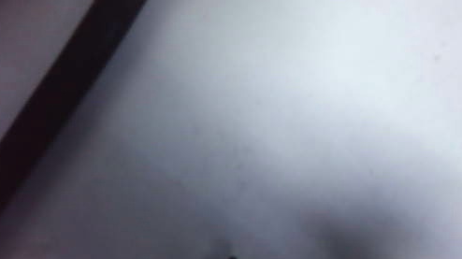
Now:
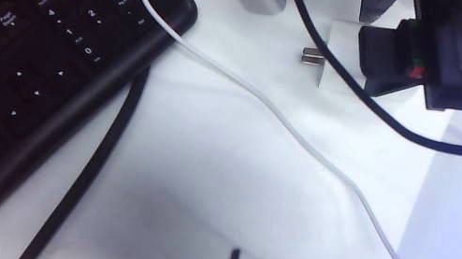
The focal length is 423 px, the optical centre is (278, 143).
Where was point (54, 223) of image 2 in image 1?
out of view
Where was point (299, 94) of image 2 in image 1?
out of view
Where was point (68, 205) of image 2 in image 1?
[32, 154]
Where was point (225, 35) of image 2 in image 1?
out of view
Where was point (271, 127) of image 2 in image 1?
out of view
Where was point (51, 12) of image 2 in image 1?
out of view
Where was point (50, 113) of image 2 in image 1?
out of view
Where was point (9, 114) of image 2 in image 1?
out of view
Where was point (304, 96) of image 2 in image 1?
out of view
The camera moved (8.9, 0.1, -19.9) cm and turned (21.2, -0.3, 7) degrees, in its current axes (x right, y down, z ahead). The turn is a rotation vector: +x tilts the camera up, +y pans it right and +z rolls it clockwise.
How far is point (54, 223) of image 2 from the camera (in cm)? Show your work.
Same point in image 1: out of view, so can't triangulate
Estimated depth ≈ 28.0 cm
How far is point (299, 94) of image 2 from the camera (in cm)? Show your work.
Same point in image 1: out of view, so can't triangulate
Estimated depth ≈ 31.2 cm
